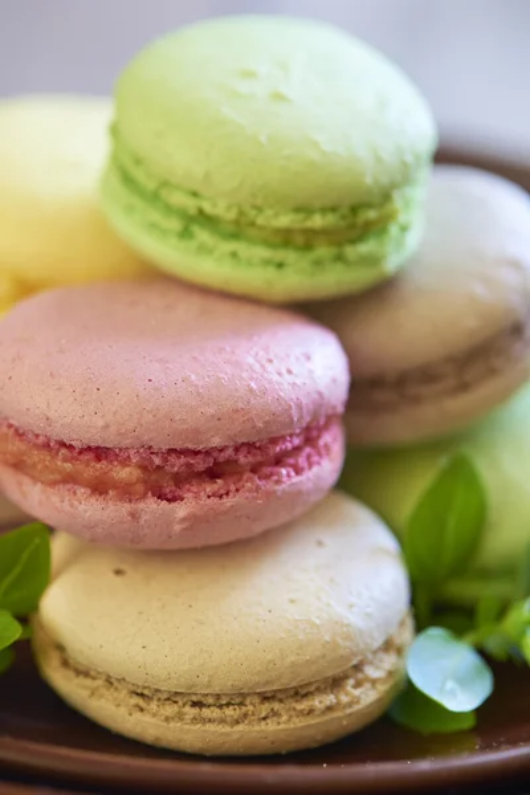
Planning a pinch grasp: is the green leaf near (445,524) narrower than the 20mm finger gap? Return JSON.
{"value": true}
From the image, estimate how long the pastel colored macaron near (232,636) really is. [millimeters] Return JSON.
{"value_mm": 44}
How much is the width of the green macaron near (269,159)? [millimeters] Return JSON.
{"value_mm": 40}
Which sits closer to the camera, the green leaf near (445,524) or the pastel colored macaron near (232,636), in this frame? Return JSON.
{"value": "pastel colored macaron"}
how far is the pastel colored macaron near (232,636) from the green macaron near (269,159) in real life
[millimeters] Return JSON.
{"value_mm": 58}
